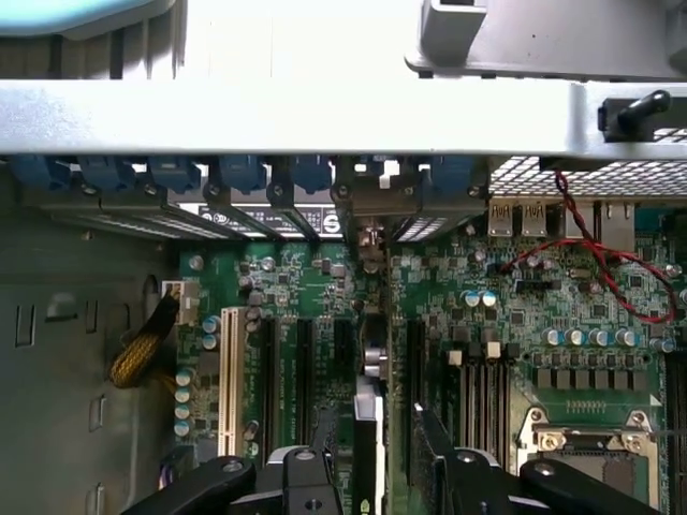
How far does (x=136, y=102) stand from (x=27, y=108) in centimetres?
2.5

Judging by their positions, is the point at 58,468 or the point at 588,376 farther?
the point at 588,376

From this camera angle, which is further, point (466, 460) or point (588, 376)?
point (588, 376)

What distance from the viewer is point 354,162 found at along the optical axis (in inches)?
5.17

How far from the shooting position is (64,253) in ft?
0.522

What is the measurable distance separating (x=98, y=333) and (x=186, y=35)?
7.75 inches

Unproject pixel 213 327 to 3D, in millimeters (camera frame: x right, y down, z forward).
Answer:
(-72, 36, 235)

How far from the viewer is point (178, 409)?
23.1 centimetres

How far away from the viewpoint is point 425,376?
0.235 metres

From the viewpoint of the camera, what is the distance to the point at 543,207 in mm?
224

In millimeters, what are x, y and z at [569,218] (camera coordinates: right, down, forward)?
(114, -22, 211)

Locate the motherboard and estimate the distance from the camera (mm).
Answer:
(514,311), 237 mm

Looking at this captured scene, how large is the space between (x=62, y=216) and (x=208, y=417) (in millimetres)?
140

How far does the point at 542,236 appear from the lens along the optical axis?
224mm

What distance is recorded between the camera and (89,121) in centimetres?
9.2

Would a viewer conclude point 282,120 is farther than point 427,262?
No

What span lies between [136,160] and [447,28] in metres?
0.190

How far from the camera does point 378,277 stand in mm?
241
